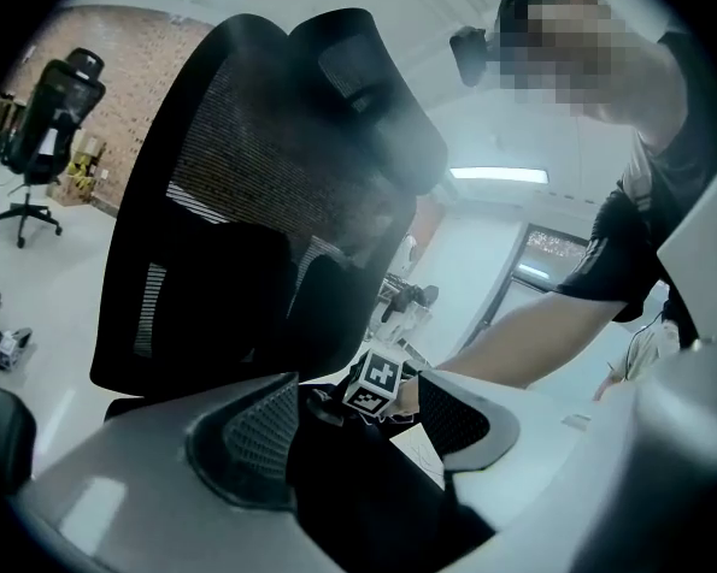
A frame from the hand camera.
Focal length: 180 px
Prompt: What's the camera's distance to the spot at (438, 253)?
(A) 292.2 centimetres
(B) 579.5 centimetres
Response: (A) 292.2 centimetres

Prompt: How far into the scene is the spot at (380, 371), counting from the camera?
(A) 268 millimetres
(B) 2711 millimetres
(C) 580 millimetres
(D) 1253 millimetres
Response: (A) 268 millimetres

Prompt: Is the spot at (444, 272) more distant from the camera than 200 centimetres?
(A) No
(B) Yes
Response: (B) Yes

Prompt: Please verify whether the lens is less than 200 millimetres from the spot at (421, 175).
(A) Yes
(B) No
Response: (B) No

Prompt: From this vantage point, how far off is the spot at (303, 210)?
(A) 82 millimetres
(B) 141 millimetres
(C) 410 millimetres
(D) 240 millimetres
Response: (D) 240 millimetres

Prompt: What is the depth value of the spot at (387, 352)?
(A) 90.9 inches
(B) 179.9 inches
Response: (A) 90.9 inches

